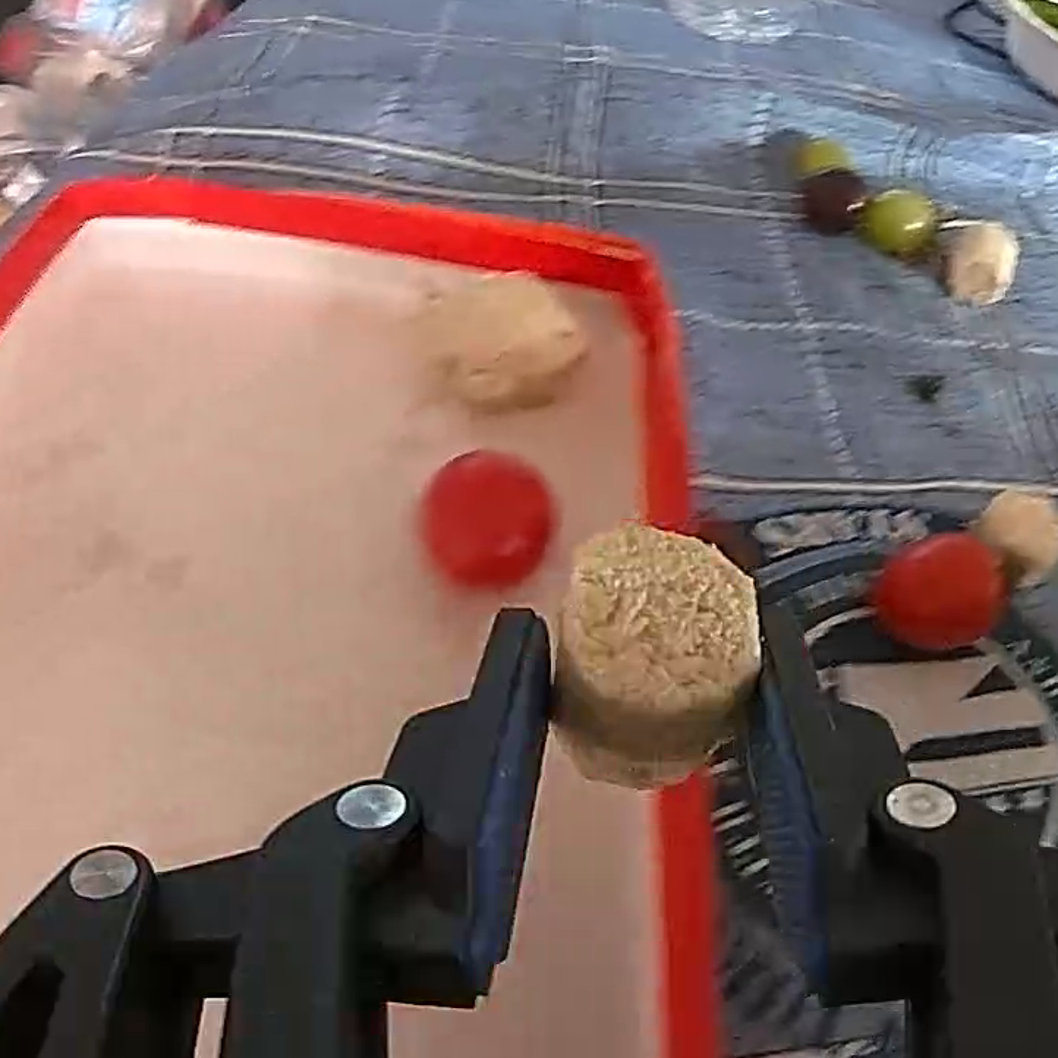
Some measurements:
For it to be horizontally centred in the picture, the red-rimmed white tray at x=161, y=202 would have to travel to the right.
Left/right direction to push the red-rimmed white tray at x=161, y=202 to the beige cork-like chunk: right.
To place the beige cork-like chunk at the red tomato at x=487, y=519, the robot would have to move it horizontally to the left in the image.
